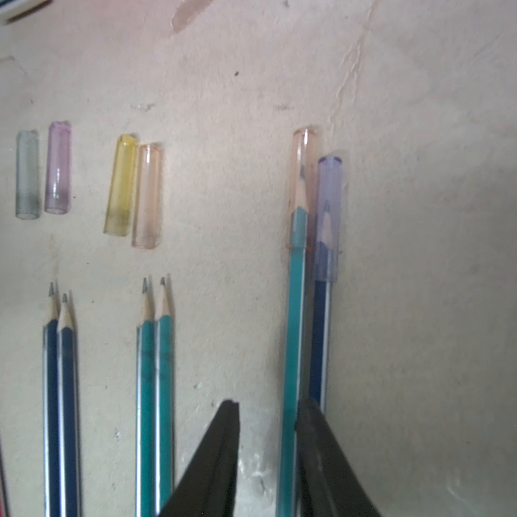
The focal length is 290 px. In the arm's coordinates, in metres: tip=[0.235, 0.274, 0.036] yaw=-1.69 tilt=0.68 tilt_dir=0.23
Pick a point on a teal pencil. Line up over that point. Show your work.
Teal pencil: at (295, 314)
Going straight down, the gripper lands at: (284, 402)
Error right in the picture ~ 0.006 m
Error up in the picture ~ 0.033 m
Picture right, in the arm's axes = (cos(yaw), sin(yaw)) = (cos(-1.69), sin(-1.69)) = (-0.119, -0.993)
Picture up, in the arm's axes = (-sin(yaw), cos(yaw)) = (0.993, -0.119)
Move = error right * picture right + error up * picture up = 0.006 * (-0.119, -0.993) + 0.033 * (0.993, -0.119) = (0.032, -0.010) m
Target = tip + move = (0.235, 0.274) + (0.032, -0.010) = (0.267, 0.264) m
Distance to move = sqrt(0.032**2 + (-0.010)**2) = 0.034 m
Already lined up (within 0.02 m)? 0.034 >= 0.02, so no
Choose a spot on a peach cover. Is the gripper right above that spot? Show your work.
Peach cover: at (304, 179)
Going straight down, the gripper lands at: (284, 402)
Error right in the picture ~ 0.010 m
Error up in the picture ~ 0.088 m
Picture right, in the arm's axes = (cos(yaw), sin(yaw)) = (cos(-1.69), sin(-1.69)) = (-0.119, -0.993)
Picture up, in the arm's axes = (-sin(yaw), cos(yaw)) = (0.993, -0.119)
Move = error right * picture right + error up * picture up = 0.010 * (-0.119, -0.993) + 0.088 * (0.993, -0.119) = (0.086, -0.020) m
Target = tip + move = (0.235, 0.274) + (0.086, -0.020) = (0.321, 0.254) m
Distance to move = sqrt(0.086**2 + (-0.020)**2) = 0.088 m
Lined up (within 0.02 m)? 0.088 >= 0.02, so no
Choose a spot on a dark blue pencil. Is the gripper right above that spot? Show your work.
Dark blue pencil: at (321, 340)
Going straight down, the gripper lands at: (284, 402)
Error right in the picture ~ 0.015 m
Error up in the picture ~ 0.024 m
Picture right, in the arm's axes = (cos(yaw), sin(yaw)) = (cos(-1.69), sin(-1.69)) = (-0.119, -0.993)
Picture up, in the arm's axes = (-sin(yaw), cos(yaw)) = (0.993, -0.119)
Move = error right * picture right + error up * picture up = 0.015 * (-0.119, -0.993) + 0.024 * (0.993, -0.119) = (0.022, -0.018) m
Target = tip + move = (0.235, 0.274) + (0.022, -0.018) = (0.257, 0.256) m
Distance to move = sqrt(0.022**2 + (-0.018)**2) = 0.028 m
Lined up (within 0.02 m)? 0.028 >= 0.02, so no
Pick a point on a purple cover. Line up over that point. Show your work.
Purple cover: at (329, 215)
Going straight down, the gripper lands at: (284, 402)
Error right in the picture ~ 0.020 m
Error up in the picture ~ 0.071 m
Picture right, in the arm's axes = (cos(yaw), sin(yaw)) = (cos(-1.69), sin(-1.69)) = (-0.119, -0.993)
Picture up, in the arm's axes = (-sin(yaw), cos(yaw)) = (0.993, -0.119)
Move = error right * picture right + error up * picture up = 0.020 * (-0.119, -0.993) + 0.071 * (0.993, -0.119) = (0.068, -0.028) m
Target = tip + move = (0.235, 0.274) + (0.068, -0.028) = (0.303, 0.246) m
Distance to move = sqrt(0.068**2 + (-0.028)**2) = 0.074 m
Already lined up (within 0.02 m)? 0.074 >= 0.02, so no
